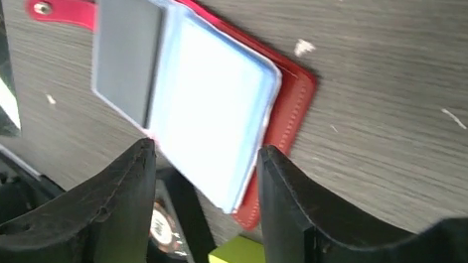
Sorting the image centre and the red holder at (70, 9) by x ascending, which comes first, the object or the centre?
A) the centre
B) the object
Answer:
B
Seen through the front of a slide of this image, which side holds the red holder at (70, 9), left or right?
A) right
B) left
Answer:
B
